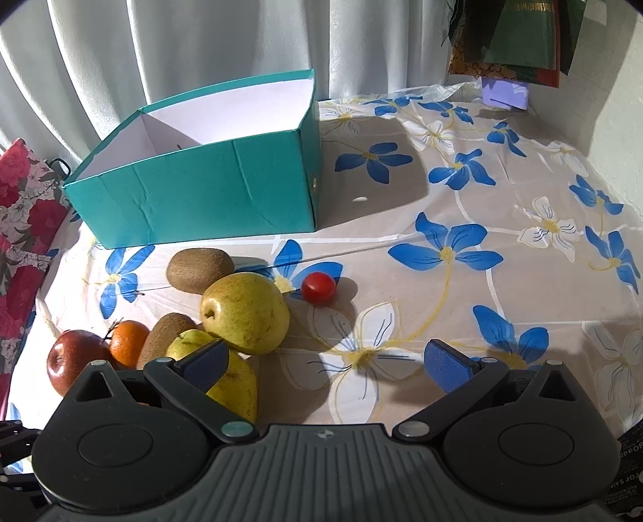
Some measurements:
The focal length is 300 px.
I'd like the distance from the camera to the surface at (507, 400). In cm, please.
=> 7.3
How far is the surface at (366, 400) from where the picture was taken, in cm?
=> 19.1
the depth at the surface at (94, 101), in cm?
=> 36.2
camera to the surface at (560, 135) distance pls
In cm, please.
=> 39.6
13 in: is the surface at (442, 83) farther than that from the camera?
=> yes
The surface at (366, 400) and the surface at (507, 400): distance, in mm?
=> 131
